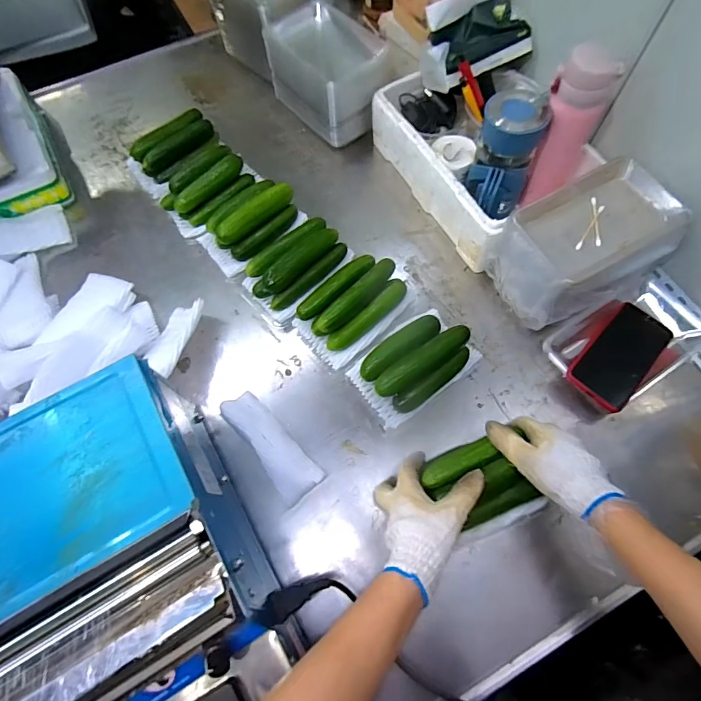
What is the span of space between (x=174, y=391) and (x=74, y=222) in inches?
16.37

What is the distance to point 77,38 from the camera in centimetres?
115.2

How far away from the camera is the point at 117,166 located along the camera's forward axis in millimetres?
750

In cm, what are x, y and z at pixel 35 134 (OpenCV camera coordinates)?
(-51.3, -35.1, 67.7)

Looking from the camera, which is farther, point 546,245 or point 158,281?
point 158,281

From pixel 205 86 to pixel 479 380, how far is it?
767 mm

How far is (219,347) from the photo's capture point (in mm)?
619

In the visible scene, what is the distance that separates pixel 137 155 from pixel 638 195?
0.736m

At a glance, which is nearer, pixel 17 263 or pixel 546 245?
pixel 546 245

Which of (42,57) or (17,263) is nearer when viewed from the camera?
(17,263)

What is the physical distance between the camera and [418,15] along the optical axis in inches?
25.10

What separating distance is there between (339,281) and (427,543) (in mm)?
355

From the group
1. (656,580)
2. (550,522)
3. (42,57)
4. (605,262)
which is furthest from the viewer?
(42,57)

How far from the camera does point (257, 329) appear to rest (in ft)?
2.054

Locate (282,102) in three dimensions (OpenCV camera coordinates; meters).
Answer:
(-0.127, -0.461, 0.775)

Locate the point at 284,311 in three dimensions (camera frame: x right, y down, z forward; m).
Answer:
(-0.095, -0.056, 0.604)

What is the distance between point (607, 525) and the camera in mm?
372

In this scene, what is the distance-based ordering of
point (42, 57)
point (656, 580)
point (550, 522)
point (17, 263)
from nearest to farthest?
1. point (656, 580)
2. point (550, 522)
3. point (17, 263)
4. point (42, 57)

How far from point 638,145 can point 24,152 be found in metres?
0.903

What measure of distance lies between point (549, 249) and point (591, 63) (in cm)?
20.3

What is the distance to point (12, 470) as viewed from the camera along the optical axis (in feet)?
1.239

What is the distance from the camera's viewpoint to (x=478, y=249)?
1.963ft

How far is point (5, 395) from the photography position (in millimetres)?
561
